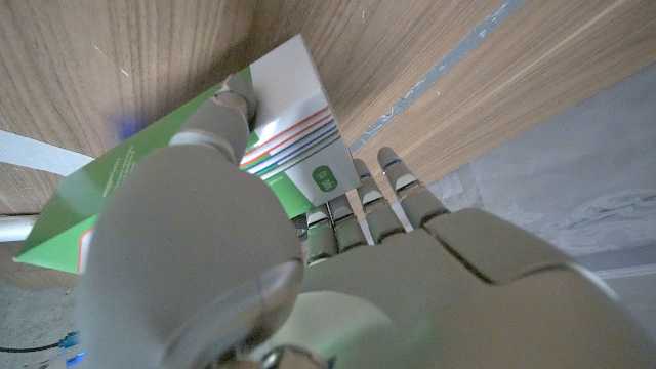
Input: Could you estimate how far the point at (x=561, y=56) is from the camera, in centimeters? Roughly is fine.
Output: That's 24 cm.
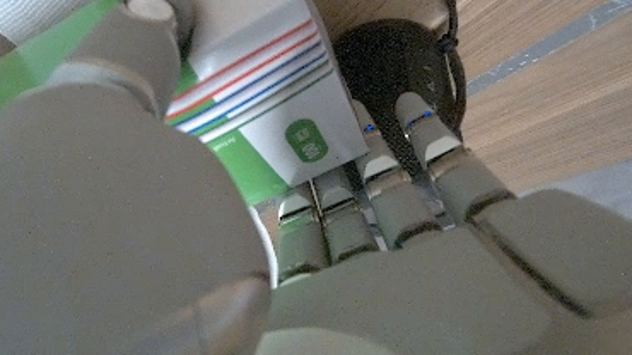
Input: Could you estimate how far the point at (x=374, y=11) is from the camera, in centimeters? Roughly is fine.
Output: That's 21 cm.
